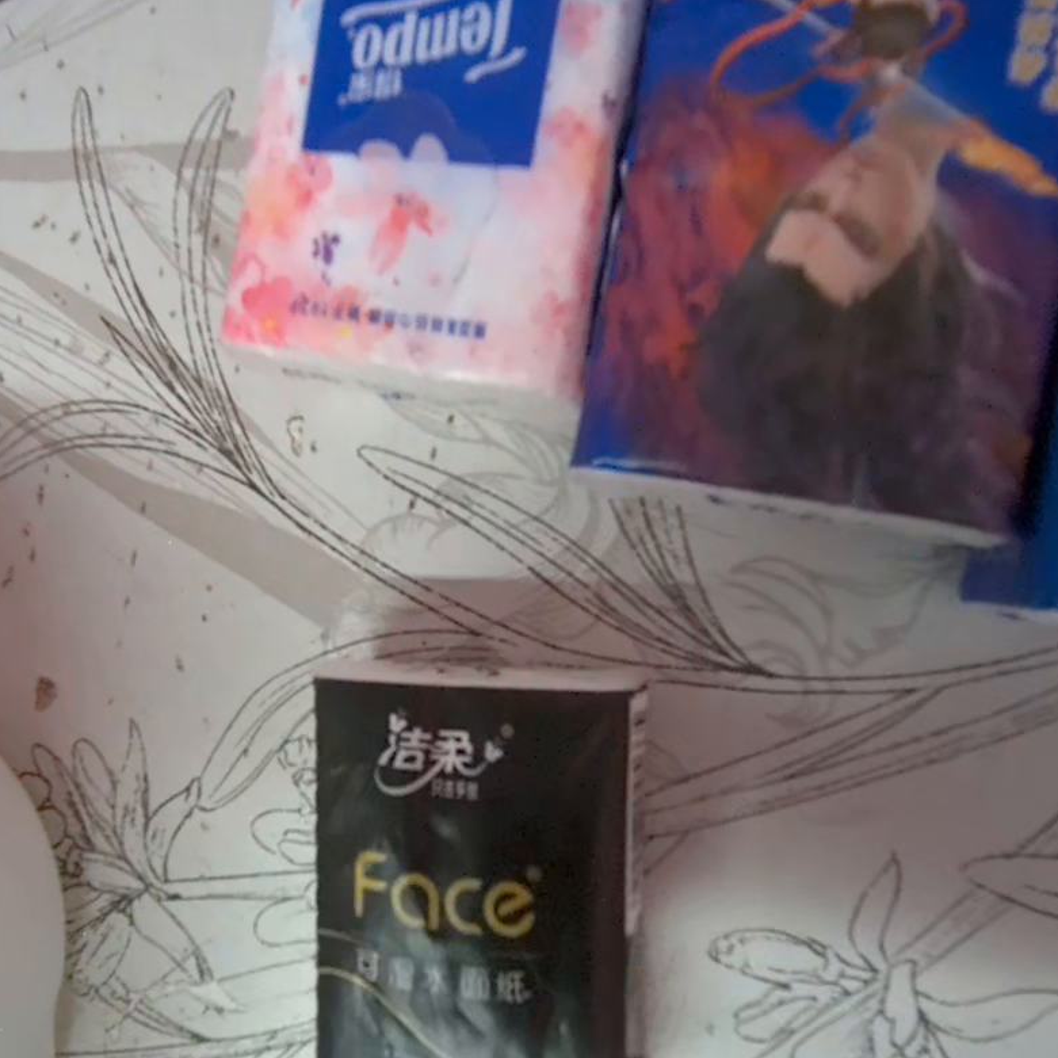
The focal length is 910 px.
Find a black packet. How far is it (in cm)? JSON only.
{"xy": [477, 770], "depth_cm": 12.6}
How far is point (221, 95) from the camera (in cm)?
16.3
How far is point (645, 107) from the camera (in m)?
0.116
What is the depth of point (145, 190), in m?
0.168
